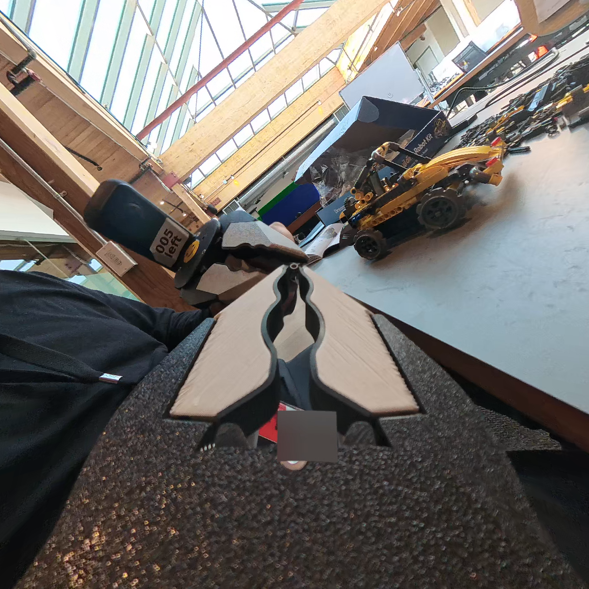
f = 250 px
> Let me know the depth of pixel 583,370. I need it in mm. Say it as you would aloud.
Eighty-seven millimetres.
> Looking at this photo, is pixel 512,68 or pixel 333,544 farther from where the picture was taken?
Pixel 512,68.
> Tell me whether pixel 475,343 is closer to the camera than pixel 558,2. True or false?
True.
